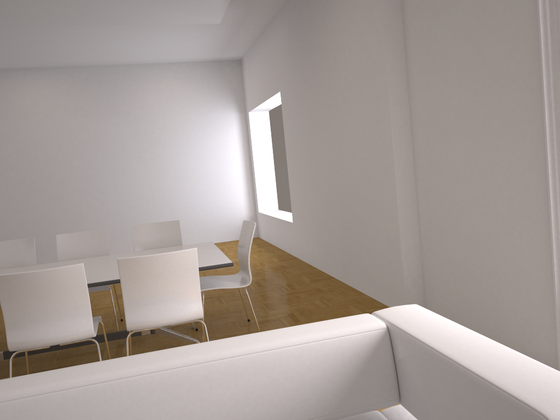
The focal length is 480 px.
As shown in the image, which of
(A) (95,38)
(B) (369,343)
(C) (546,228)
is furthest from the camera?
(A) (95,38)

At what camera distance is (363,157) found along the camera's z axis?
15.1 feet

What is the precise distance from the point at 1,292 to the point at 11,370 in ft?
1.60

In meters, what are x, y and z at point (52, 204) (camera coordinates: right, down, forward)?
(-4.08, 0.09, 8.68)

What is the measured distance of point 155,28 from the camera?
6918mm

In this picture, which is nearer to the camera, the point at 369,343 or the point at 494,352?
the point at 494,352

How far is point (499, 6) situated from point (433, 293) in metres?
2.23

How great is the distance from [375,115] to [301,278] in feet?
7.88

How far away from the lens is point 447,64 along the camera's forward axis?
3495 millimetres

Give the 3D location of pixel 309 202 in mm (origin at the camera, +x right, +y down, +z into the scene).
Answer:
(388, 36, 6320)

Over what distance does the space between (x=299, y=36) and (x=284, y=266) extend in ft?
9.86

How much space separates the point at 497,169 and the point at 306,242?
3771 millimetres

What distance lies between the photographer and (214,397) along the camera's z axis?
1.37 m

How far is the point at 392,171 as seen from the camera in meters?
4.09

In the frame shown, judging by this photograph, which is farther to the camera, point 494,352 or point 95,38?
point 95,38

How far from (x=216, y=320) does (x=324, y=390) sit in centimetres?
323

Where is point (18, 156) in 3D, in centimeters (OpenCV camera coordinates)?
(-458, -76, 851)

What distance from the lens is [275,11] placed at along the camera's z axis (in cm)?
671

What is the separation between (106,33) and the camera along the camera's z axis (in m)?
6.95

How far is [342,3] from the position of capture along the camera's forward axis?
4.68m

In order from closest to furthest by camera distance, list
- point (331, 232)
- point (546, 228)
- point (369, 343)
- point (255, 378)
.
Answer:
point (255, 378) < point (369, 343) < point (546, 228) < point (331, 232)

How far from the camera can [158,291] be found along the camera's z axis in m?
2.99

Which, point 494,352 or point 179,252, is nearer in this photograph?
point 494,352
